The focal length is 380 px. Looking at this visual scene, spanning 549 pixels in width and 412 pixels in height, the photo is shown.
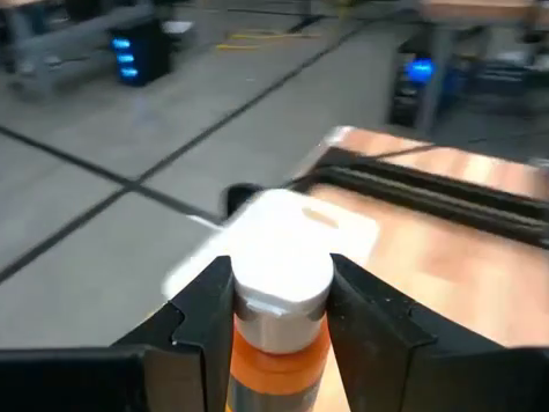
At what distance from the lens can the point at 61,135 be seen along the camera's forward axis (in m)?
2.687

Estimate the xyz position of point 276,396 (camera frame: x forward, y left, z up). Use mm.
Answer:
(107, -1, -55)

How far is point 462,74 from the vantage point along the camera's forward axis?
2499mm

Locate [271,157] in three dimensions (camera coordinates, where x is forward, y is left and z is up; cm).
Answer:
(227.8, 2.4, 29.0)

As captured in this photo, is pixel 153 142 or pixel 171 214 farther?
pixel 153 142

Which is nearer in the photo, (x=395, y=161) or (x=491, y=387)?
(x=491, y=387)

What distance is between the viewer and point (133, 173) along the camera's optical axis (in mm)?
2240

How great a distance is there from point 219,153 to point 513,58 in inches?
80.93

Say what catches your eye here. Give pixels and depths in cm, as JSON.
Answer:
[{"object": "white cap", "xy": [280, 270], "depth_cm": 9.4}, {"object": "orange paint bottle", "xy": [279, 344], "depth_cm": 9.7}]

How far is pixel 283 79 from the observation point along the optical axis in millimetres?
3271

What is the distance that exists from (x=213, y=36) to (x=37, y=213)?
319.3 centimetres

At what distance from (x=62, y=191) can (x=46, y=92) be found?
1.395 meters

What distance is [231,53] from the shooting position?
390.7 centimetres

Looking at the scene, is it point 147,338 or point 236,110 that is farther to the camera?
point 236,110

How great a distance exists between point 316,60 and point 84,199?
2.484 meters

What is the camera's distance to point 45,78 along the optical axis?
290.2 cm

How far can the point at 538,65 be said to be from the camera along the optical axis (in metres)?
2.527

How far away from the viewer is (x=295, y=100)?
289.3 cm
